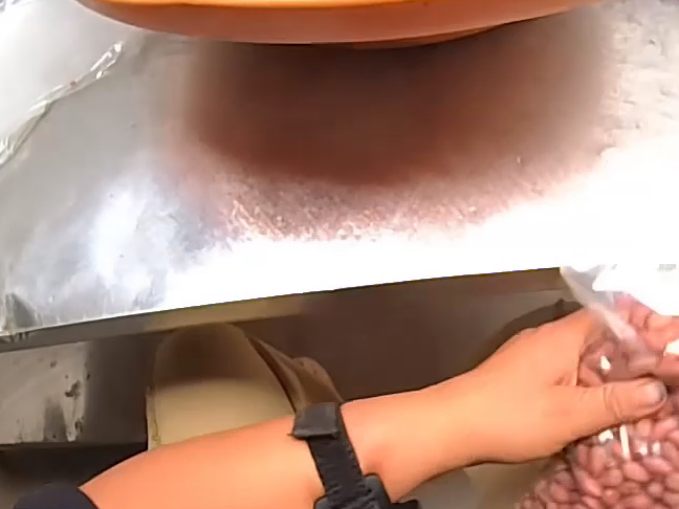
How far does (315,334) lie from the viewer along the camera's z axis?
105.8 centimetres

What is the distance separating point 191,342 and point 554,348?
350 millimetres

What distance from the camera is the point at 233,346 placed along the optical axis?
55.5 cm

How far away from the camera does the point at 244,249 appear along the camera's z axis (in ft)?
1.25

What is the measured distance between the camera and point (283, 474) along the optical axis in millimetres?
285

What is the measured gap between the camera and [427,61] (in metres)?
0.44

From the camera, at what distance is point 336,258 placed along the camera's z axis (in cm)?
37.4

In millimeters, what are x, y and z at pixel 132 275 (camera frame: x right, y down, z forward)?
(-131, 9, 389)

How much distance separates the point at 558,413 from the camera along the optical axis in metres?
0.29

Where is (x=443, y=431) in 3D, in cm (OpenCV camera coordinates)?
(4.8, 8.4, 29.4)

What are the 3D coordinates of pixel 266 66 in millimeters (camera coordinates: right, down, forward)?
(-59, -137, 459)

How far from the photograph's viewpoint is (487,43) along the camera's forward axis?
44.7 centimetres

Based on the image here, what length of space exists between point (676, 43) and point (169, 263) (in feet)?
1.32

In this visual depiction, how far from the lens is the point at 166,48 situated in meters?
0.48
